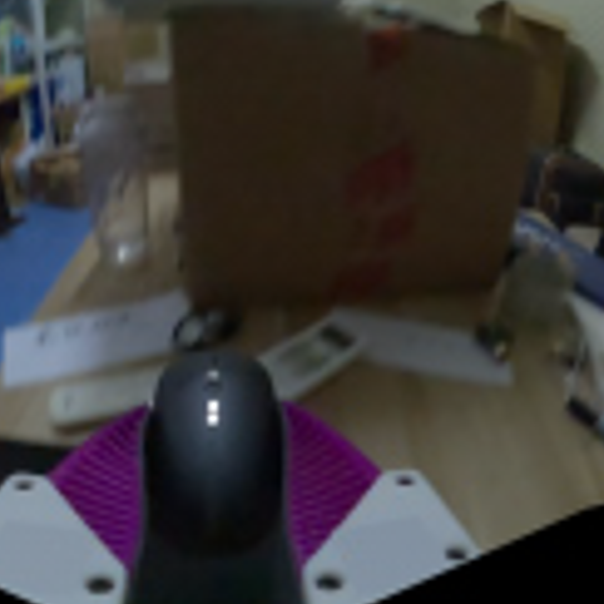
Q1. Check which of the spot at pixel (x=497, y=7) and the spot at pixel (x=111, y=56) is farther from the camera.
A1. spot at pixel (x=111, y=56)

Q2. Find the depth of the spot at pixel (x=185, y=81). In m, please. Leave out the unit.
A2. 0.321

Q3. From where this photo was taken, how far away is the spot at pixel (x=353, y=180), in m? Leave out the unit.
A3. 0.406

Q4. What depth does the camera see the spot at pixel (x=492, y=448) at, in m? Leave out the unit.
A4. 0.338

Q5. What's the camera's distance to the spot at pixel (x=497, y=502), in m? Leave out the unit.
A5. 0.293

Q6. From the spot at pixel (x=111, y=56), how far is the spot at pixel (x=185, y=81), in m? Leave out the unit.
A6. 2.700

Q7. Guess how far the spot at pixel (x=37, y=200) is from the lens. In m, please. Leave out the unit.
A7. 2.316

